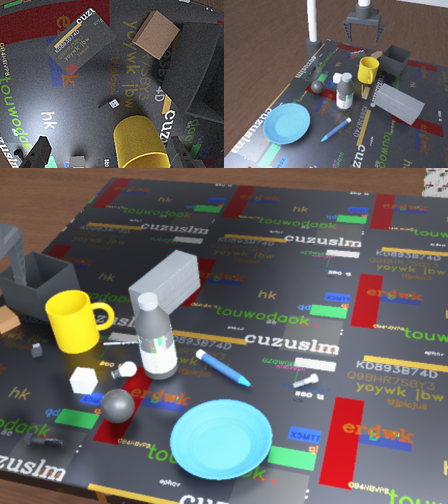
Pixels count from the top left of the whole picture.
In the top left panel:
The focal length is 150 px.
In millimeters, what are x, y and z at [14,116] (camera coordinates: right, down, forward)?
(-176, 51, 218)

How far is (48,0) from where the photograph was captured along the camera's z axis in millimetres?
164

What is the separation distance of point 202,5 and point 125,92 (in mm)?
191

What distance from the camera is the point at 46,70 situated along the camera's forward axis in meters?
0.198

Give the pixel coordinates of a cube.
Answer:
(77,166)

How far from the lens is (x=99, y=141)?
0.836 feet

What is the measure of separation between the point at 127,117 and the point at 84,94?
0.081 metres

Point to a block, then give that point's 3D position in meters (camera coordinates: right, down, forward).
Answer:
(155,34), at (0.056, -0.064, 0.176)

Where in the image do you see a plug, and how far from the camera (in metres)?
(108,106), 0.220 metres

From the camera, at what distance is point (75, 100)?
0.722 ft

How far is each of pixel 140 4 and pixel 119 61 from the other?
8.7 centimetres

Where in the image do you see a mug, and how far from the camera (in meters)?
(136, 144), 0.180 meters

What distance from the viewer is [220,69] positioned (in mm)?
211

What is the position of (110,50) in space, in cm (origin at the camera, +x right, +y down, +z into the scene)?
(-0.1, -4.7, 19.9)

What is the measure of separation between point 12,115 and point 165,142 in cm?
30.7

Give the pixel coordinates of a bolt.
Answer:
(18,154)

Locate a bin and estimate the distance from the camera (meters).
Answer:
(218, 77), 0.214 meters

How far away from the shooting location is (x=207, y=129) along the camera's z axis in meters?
0.277

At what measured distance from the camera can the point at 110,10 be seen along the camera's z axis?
17.9cm

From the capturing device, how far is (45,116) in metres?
0.224
